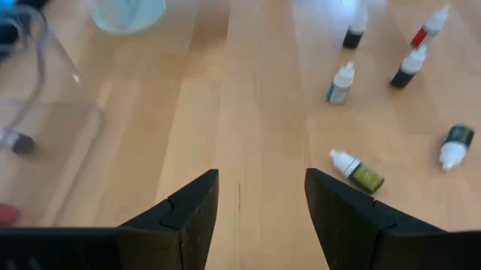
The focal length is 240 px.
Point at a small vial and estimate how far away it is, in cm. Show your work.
Position in the image: (359, 173)
Endpoints: (348, 178), (361, 162)
Span in pixels = √((361 − 348)² + (178 − 162)²) = 21 px
Real span ≈ 1.9 cm
Depth = focal length × real span ÷ span in pixels = 240 × 1.9 ÷ 21 = 21.7 cm
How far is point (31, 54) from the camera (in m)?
0.32
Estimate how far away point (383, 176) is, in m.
0.23
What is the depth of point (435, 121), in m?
0.26
